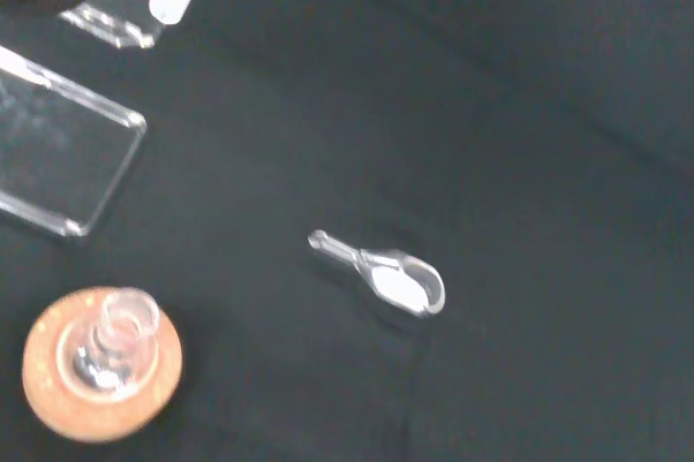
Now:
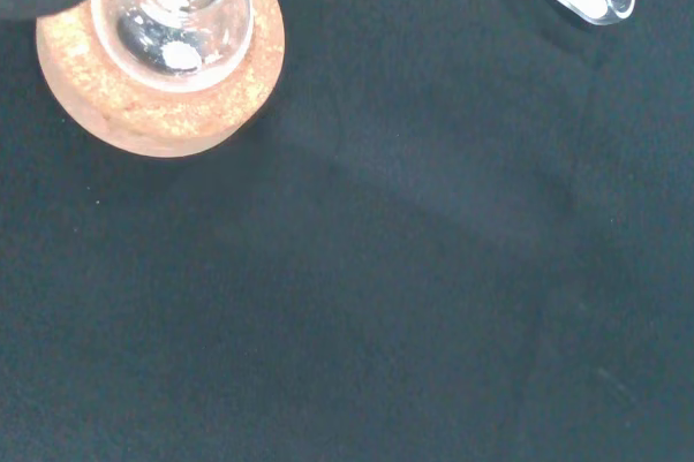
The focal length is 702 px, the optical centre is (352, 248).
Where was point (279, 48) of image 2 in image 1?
[177, 367]
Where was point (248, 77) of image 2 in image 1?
[155, 387]
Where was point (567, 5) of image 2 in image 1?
[398, 305]
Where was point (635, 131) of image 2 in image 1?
[460, 388]
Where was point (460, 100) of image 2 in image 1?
[319, 378]
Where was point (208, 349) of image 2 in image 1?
out of view
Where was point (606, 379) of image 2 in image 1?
out of view
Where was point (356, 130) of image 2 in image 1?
[241, 407]
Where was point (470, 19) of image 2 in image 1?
[326, 321]
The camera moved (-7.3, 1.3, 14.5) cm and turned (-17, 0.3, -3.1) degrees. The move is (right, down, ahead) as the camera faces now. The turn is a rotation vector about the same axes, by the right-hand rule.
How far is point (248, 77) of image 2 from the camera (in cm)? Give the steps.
Same point in image 1: (155, 387)
Lens distortion: small
Corrected for the turn = (155, 387) rotated by (17, -0.3, 3.1) degrees = (152, 166)
Parallax in x = 152 - 248 = -96 px
Pixels from centre = 152 - 352 = -200 px
Depth = (focal length * move right - pixels from centre * move ahead) / parallax = (702 * (-7.3) - (-200) * 14.5) / (-96) = (-5124.6 - (-2900)) / (-96) = -2224.6 / (-96) = 23.2 cm
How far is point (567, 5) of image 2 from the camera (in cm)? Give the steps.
Same point in image 1: (398, 305)
Lens distortion: small
Corrected for the turn = (398, 305) rotated by (17, -0.3, 3.1) degrees = (398, 97)
Parallax in x = 398 - 567 = -169 px
Pixels from centre = 398 - 352 = 46 px
Depth = (focal length * move right - pixels from centre * move ahead) / parallax = (702 * (-7.3) - 46 * 14.5) / (-169) = (-5124.6 - 667) / (-169) = -5791.6 / (-169) = 34.3 cm
